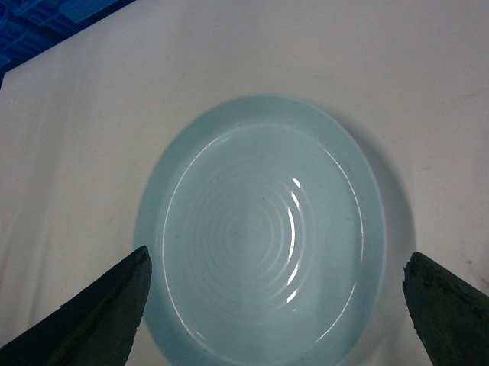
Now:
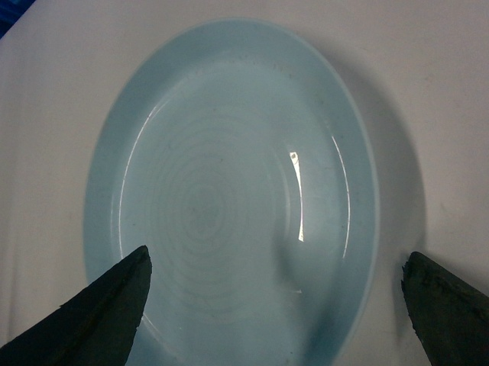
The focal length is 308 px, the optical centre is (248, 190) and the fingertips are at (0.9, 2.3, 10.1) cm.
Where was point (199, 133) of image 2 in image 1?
[246, 173]
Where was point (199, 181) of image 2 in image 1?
[242, 211]
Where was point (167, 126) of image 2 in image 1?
[217, 161]
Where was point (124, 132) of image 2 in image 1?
[179, 160]
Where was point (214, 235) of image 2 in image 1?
[250, 256]
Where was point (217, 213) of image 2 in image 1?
[255, 238]
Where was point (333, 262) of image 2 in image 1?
[345, 288]
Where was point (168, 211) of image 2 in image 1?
[211, 230]
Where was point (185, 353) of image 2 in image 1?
[214, 346]
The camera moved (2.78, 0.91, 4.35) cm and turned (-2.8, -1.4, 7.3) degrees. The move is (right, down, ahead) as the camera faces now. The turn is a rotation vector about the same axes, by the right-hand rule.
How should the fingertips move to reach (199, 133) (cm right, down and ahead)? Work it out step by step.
Same point in image 1: (246, 173)
Lens distortion: small
Corrected for the turn = (246, 173) rotated by (2.8, 1.4, -7.3) degrees = (250, 158)
Parallax in x = 250 - 199 = 51 px
Pixels from centre = 250 - 248 = 2 px
Depth = (focal length * move right - pixels from centre * move ahead) / parallax = (308 * 2.78 - 2 * 4.35) / 51 = (856.24 - 8.7) / 51 = 847.54 / 51 = 16.6 cm
Right of the camera = (x - centre x) * depth / focal length = (199 - 248) * 16.6 / 308 = -2.6 cm
Down from the camera = (y - centre y) * depth / focal length = (133 - 190) * 16.6 / 308 = -3.1 cm
Offset = (right, down, depth) - fingertips = (-2.6, -3.1, 16.6) - (0.9, 2.3, 10.1) = (-3.5, -5.4, 6.5) cm
Between the fingers? no
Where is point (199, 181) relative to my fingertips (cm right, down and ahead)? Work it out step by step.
Same point in image 1: (242, 211)
Lens distortion: small
Corrected for the turn = (242, 211) rotated by (2.8, 1.4, -7.3) degrees = (251, 196)
Parallax in x = 251 - 199 = 52 px
Pixels from centre = 251 - 248 = 3 px
Depth = (focal length * move right - pixels from centre * move ahead) / parallax = (308 * 2.78 - 3 * 4.35) / 52 = (856.24 - 13.05) / 52 = 843.19 / 52 = 16.2 cm
Right of the camera = (x - centre x) * depth / focal length = (199 - 248) * 16.2 / 308 = -2.6 cm
Down from the camera = (y - centre y) * depth / focal length = (181 - 190) * 16.2 / 308 = -0.5 cm
Offset = (right, down, depth) - fingertips = (-2.6, -0.5, 16.2) - (0.9, 2.3, 10.1) = (-3.5, -2.8, 6.1) cm
Between the fingers? no
